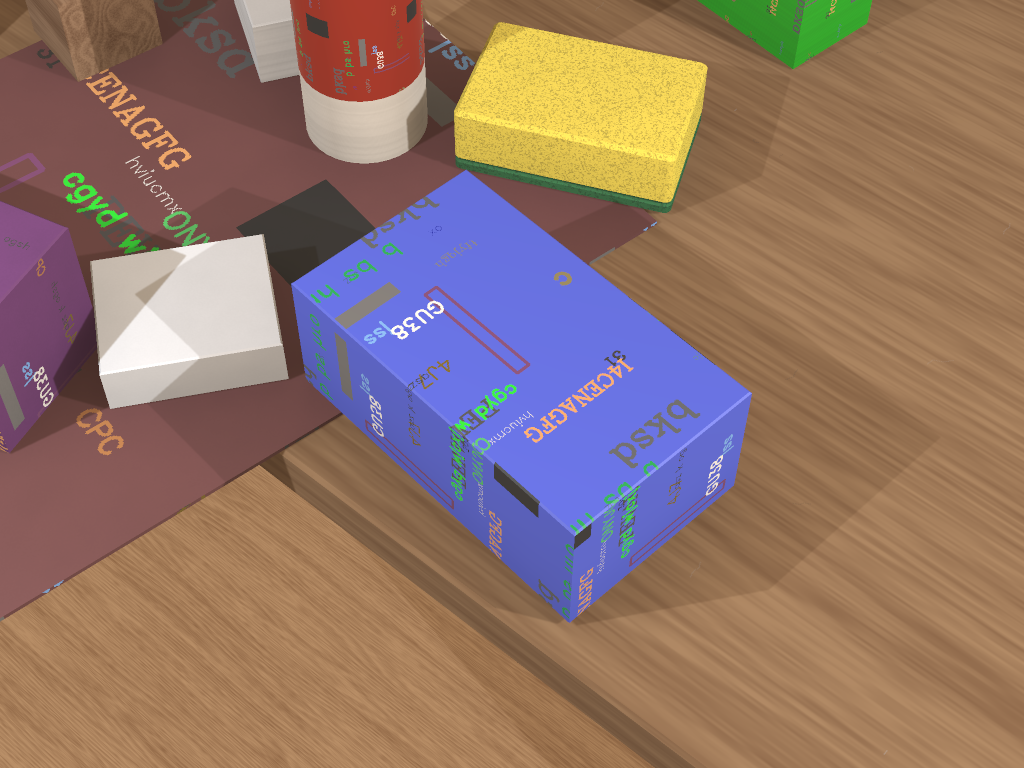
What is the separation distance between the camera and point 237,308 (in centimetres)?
70.8

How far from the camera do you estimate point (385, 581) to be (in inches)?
58.46

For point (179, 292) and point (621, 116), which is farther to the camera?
point (621, 116)

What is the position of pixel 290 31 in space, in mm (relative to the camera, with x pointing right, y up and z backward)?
(-109, 173, -811)

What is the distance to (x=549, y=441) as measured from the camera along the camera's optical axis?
0.617 m

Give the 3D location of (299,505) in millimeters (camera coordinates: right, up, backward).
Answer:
(-197, -113, -1534)

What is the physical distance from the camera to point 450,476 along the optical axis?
2.137 feet

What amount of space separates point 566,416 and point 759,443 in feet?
0.372

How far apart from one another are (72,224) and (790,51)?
1.195ft

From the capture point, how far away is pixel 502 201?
69.3 centimetres

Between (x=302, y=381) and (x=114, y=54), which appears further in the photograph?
(x=114, y=54)

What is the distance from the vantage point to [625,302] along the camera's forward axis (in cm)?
65.9

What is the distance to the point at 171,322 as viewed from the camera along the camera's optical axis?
703 mm

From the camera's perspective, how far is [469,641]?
4.752 ft

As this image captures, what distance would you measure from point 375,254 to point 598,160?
0.457ft

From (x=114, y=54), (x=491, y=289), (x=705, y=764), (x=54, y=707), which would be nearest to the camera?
(x=705, y=764)

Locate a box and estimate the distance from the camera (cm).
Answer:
[521, 389], 63.2 cm

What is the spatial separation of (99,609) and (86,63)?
0.750m
